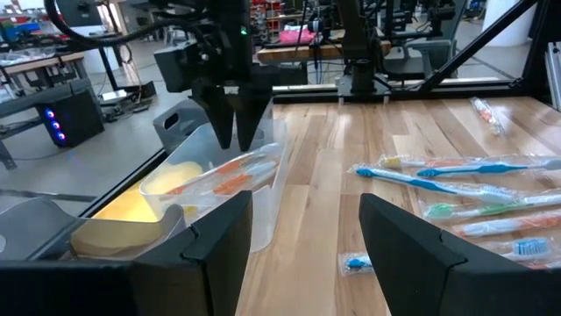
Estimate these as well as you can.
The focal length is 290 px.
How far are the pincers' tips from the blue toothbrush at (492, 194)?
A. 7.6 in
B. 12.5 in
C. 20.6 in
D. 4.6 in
B
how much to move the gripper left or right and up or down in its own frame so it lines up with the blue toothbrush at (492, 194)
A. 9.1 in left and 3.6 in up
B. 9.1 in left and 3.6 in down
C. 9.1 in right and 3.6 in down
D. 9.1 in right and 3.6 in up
C
